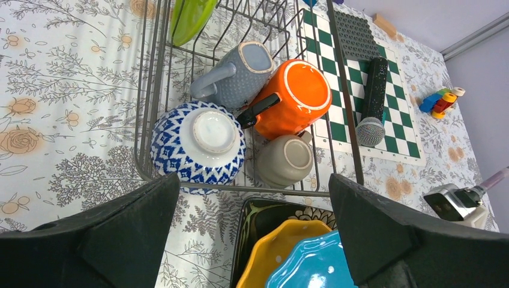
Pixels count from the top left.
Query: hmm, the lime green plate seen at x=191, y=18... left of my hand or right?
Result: Left
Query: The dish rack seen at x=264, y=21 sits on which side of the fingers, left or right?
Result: Right
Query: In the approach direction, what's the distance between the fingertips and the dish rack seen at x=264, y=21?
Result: Approx. 0.397 m
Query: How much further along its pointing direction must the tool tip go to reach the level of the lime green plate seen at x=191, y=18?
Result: Approx. 0.238 m
